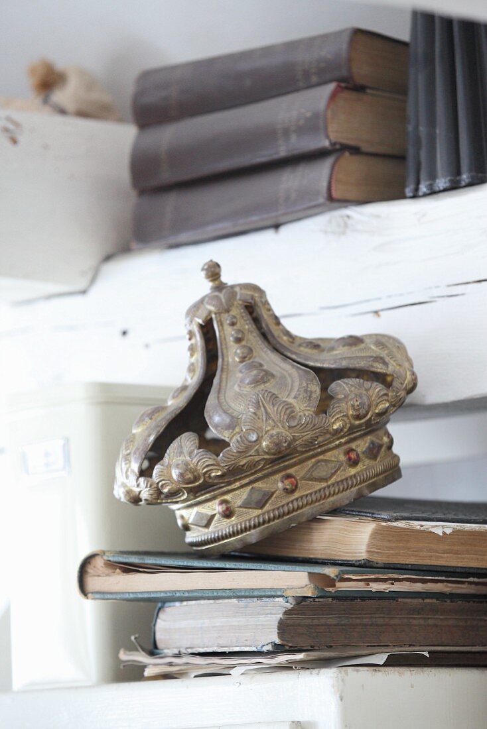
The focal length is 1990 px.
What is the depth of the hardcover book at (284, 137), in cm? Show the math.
Edges: (132, 151), (405, 115)
True size ≈ 22.6 cm
Size in the image = √((405 - 132)² + (151 - 115)²) = 275 px
Distance = focal length × true size / size in the image = 1990 × 22.6 / 275 = 163.5 cm
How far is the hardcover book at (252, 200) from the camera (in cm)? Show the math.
Edges: (133, 227), (405, 168)
True size ≈ 23.0 cm
Size in the image = √((405 - 133)² + (227 - 168)²) = 278 px
Distance = focal length × true size / size in the image = 1990 × 23.0 / 278 = 164.6 cm
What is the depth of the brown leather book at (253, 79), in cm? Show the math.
Edges: (132, 95), (408, 59)
True size ≈ 23.0 cm
Size in the image = √((408 - 132)² + (95 - 59)²) = 278 px
Distance = focal length × true size / size in the image = 1990 × 23.0 / 278 = 164.6 cm
